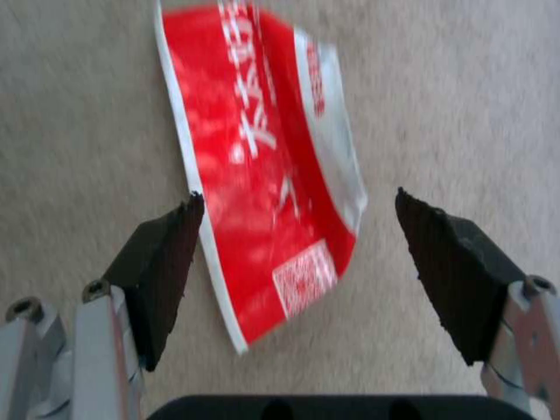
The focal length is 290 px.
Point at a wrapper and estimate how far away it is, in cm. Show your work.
Position in the image: (262, 175)
Endpoints: (187, 179), (352, 143)
Apparent size = √((352 − 187)² + (179 − 143)²) = 169 px
Real size ≈ 9.6 cm
Distance = focal length × real size ÷ apparent size = 290 × 9.6 ÷ 169 = 16.5 cm
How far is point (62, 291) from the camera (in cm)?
14.8
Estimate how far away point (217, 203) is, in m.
0.171
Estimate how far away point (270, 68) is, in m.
0.178
